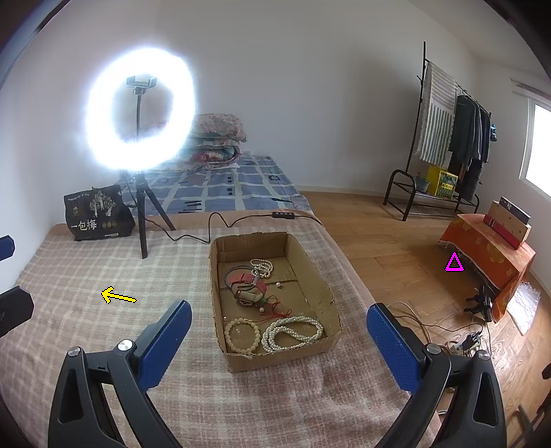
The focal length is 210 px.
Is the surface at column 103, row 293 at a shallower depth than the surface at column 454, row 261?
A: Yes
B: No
A: Yes

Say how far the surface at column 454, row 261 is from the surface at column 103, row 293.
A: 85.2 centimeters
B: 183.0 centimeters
B: 183.0 centimeters

